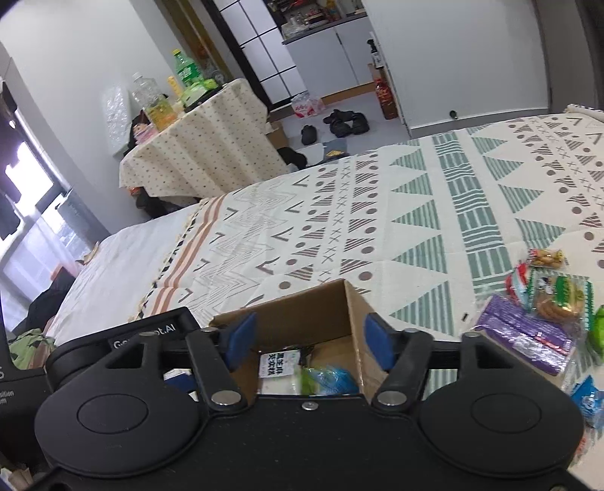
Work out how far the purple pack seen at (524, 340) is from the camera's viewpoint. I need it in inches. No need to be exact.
7

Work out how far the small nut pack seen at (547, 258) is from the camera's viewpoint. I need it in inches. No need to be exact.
9

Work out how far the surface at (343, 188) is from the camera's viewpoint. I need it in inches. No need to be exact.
22

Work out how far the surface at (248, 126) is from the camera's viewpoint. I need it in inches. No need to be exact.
34

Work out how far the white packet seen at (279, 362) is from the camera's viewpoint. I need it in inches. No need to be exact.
11

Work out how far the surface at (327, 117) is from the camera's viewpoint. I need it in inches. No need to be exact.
82

